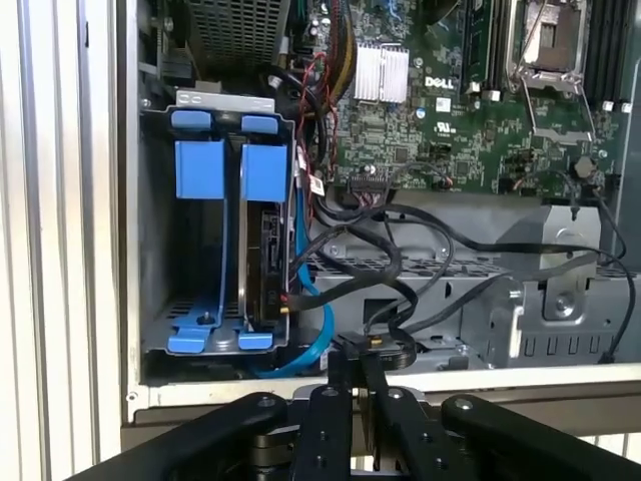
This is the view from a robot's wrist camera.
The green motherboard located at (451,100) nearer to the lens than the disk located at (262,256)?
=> no
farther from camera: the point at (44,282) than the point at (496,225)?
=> no
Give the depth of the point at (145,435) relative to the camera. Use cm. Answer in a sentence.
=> It's about 17.2 centimeters away.
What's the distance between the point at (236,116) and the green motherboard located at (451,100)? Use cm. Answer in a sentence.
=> That's roughly 23.4 centimeters.
